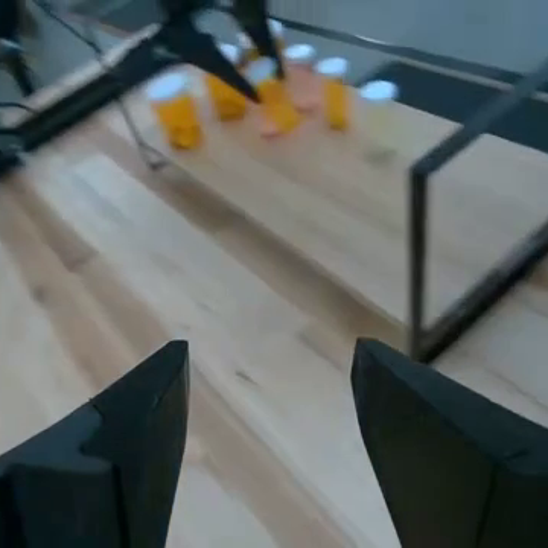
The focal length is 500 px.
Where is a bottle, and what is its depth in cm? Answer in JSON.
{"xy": [168, 90], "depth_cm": 49.9}
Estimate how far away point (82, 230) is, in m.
0.578
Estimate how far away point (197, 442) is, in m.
0.367
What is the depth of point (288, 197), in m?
0.446
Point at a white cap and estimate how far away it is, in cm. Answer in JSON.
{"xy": [381, 92], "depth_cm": 40.3}
